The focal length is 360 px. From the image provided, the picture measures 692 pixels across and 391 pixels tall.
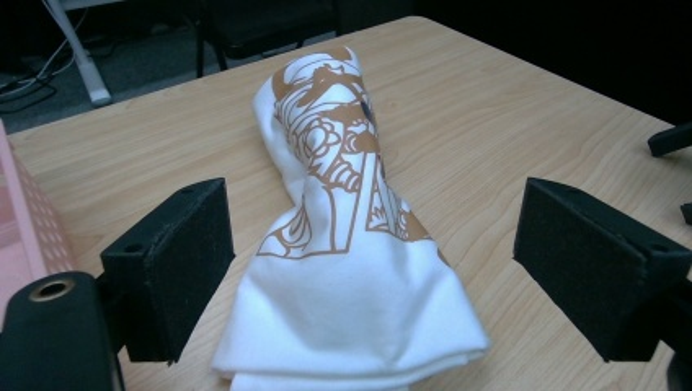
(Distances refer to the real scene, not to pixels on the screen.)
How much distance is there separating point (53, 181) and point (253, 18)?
90.4cm

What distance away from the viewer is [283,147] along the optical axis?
0.296m

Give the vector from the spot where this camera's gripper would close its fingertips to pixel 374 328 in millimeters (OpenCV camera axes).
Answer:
(5, 68, 74)

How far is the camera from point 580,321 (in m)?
0.078

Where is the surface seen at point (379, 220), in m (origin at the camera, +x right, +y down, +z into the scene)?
(0.019, 0.014, 0.200)

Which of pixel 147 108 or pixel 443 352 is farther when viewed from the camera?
pixel 147 108

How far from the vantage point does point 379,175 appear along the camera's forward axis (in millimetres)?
218

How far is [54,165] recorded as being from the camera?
31.9cm

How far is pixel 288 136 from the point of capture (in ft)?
0.888

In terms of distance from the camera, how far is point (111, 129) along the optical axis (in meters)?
0.358

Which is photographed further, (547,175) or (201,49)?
(201,49)

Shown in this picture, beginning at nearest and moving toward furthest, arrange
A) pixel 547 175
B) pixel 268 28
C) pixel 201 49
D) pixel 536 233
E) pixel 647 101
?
1. pixel 536 233
2. pixel 547 175
3. pixel 647 101
4. pixel 268 28
5. pixel 201 49

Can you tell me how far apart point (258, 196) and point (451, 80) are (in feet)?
0.978

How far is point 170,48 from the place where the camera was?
183.5 centimetres

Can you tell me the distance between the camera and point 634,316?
67 mm

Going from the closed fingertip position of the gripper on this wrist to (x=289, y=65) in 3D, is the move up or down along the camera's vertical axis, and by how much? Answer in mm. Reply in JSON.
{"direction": "up", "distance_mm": 113}

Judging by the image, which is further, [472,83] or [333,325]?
[472,83]

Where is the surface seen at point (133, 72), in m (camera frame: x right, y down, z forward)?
(-1.002, -0.581, 1.653)

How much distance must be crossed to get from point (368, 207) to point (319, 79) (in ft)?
0.402

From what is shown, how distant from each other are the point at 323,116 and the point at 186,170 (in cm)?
15.7

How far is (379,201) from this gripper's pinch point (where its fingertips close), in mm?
96

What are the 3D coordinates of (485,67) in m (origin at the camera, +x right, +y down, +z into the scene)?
(0.190, -0.175, 0.481)

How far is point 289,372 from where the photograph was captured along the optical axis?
0.601 ft

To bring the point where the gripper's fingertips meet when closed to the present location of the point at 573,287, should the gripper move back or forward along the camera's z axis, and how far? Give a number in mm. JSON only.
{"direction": "back", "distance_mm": 31}

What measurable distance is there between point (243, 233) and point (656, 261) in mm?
253

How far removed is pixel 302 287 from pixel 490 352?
4.98 inches

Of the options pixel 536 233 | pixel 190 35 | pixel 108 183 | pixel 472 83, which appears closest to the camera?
pixel 536 233
